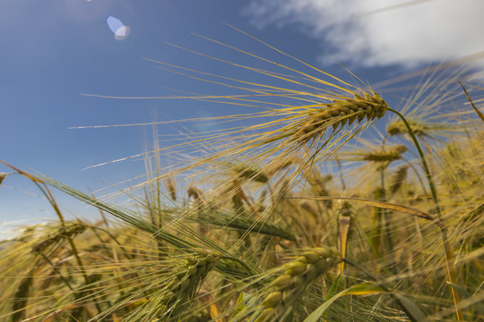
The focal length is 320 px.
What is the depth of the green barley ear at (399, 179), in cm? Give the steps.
Endpoints: (405, 165), (391, 194)
Physical size ≈ 5.9 cm
Size in the image = √((405 - 391)² + (194 - 165)²) = 32 px
Depth = focal length · physical size / size in the image = 320 · 5.9 / 32 = 59.0 cm
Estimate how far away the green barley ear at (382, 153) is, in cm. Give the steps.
Endpoints: (362, 159), (408, 150)
Physical size ≈ 8.0 cm
Size in the image = √((408 - 362)² + (159 - 150)²) = 47 px
Depth = focal length · physical size / size in the image = 320 · 8.0 / 47 = 54.5 cm
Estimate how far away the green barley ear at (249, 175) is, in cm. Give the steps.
Endpoints: (233, 169), (268, 179)
Physical size ≈ 5.6 cm
Size in the image = √((268 - 233)² + (179 - 169)²) = 36 px
Depth = focal length · physical size / size in the image = 320 · 5.6 / 36 = 49.8 cm
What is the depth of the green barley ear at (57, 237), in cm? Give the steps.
Endpoints: (31, 250), (84, 224)
Physical size ≈ 7.4 cm
Size in the image = √((84 - 31)² + (250 - 224)²) = 59 px
Depth = focal length · physical size / size in the image = 320 · 7.4 / 59 = 40.1 cm
